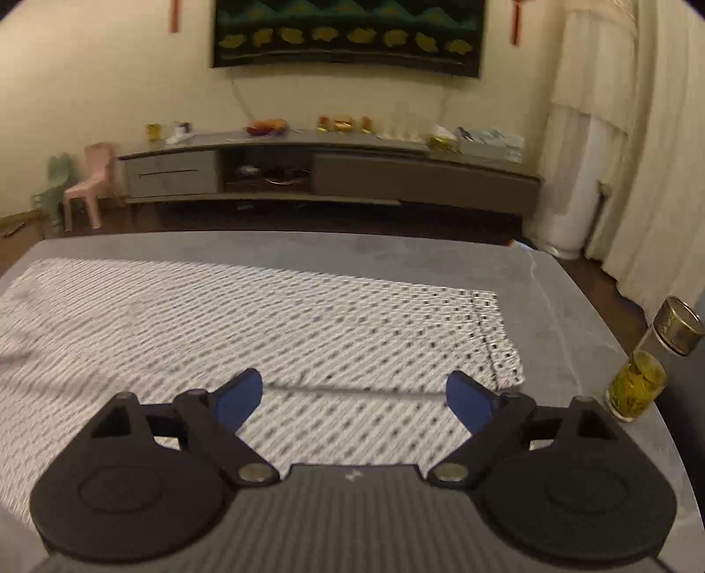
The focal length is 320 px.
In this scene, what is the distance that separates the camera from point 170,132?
5.434ft

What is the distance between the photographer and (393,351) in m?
0.368

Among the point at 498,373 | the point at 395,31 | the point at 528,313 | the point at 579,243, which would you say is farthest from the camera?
the point at 579,243

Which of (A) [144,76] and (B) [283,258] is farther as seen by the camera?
(A) [144,76]

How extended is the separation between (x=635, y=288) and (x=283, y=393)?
1923 mm

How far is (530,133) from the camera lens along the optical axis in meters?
1.644

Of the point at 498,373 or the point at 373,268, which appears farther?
the point at 373,268

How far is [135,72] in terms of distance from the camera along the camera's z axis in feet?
4.481

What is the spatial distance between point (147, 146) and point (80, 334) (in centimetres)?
175.7

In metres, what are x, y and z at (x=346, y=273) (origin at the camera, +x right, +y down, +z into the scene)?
(-0.009, -0.045, 0.489)

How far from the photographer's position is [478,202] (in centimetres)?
159.5

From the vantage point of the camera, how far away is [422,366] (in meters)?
0.353

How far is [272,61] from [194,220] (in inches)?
39.53

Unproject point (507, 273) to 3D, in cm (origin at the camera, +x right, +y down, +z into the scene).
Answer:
(26.9, -5.2, 52.6)

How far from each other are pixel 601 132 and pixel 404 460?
1.868m

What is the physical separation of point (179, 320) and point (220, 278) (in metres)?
0.101

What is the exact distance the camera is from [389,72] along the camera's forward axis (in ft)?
4.898

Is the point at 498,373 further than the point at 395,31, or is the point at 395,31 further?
the point at 395,31

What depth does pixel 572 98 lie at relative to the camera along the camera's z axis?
3.894 feet

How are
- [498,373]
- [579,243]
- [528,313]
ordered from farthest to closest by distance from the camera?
1. [579,243]
2. [528,313]
3. [498,373]

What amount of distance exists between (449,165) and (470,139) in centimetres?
34.8

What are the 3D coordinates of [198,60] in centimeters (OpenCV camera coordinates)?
(-91.0, -144.1, 139.2)

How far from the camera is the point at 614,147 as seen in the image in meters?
1.209
